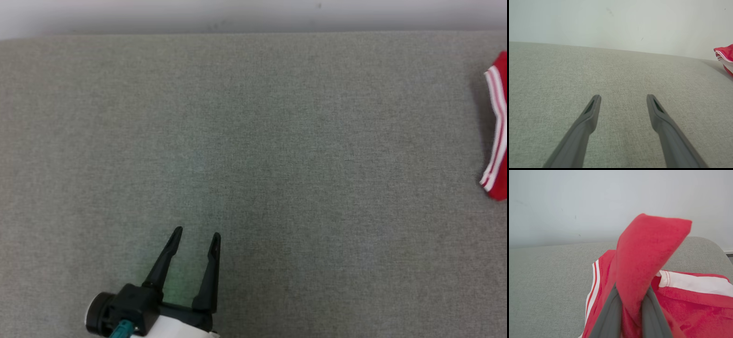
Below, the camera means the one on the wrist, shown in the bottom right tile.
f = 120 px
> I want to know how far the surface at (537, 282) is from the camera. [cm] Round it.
31 cm
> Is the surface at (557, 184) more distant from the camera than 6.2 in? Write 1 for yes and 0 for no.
1
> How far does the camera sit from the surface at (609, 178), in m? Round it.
0.31 m
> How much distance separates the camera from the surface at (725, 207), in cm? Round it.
33 cm
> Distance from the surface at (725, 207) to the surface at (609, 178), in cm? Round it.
37 cm
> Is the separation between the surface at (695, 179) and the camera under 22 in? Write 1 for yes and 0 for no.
1
